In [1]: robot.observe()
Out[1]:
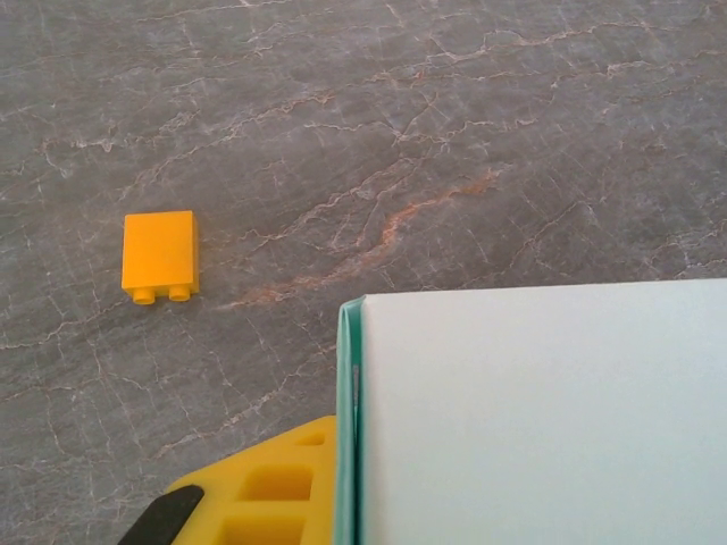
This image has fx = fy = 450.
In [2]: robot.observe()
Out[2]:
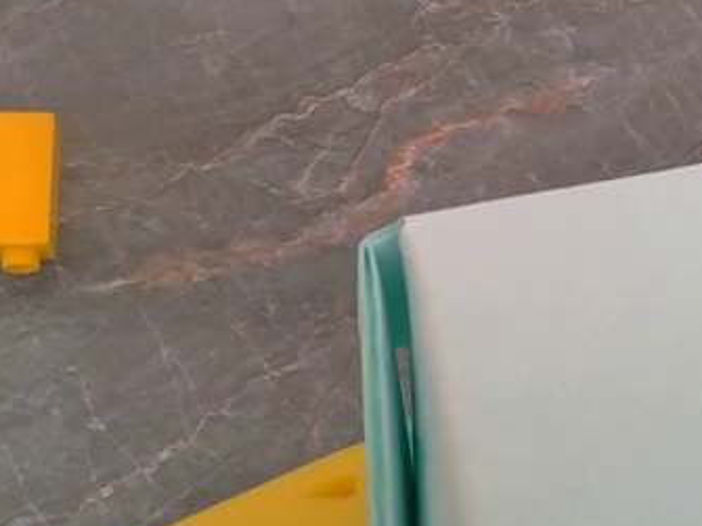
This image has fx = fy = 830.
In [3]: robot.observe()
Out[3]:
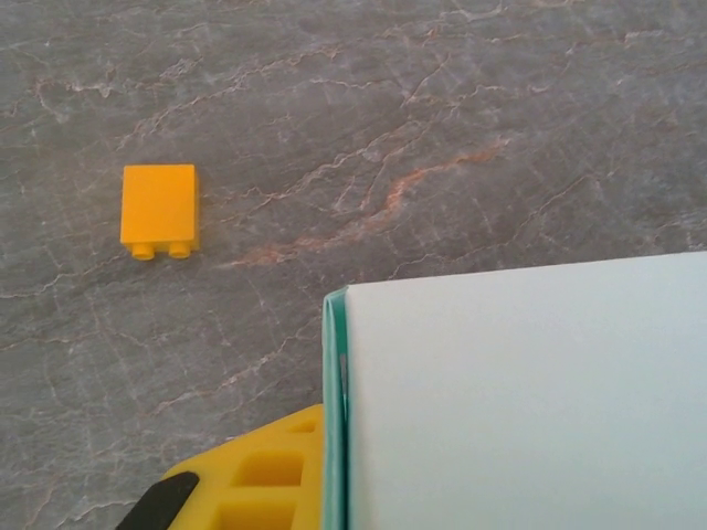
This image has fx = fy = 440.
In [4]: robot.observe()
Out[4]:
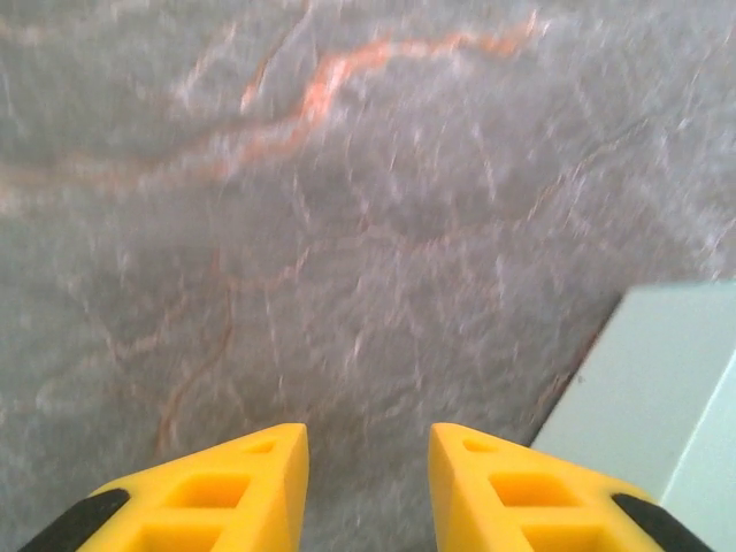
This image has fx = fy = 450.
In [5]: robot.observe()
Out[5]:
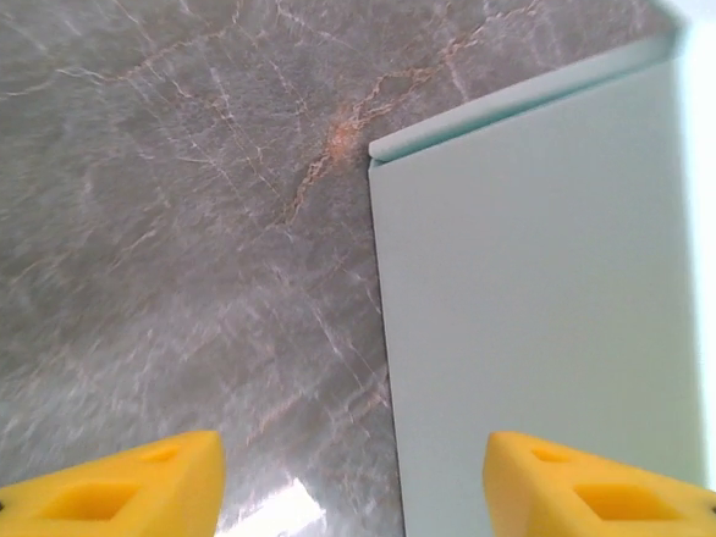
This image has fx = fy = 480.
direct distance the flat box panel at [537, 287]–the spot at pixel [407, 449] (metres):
0.085
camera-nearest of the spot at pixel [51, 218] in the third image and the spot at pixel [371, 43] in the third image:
spot at pixel [51, 218] in the third image
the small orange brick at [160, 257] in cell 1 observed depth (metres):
0.209
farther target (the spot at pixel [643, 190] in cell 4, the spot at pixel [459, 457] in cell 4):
spot at pixel [643, 190] in cell 4
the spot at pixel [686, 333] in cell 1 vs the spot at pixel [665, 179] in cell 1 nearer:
spot at pixel [686, 333] in cell 1
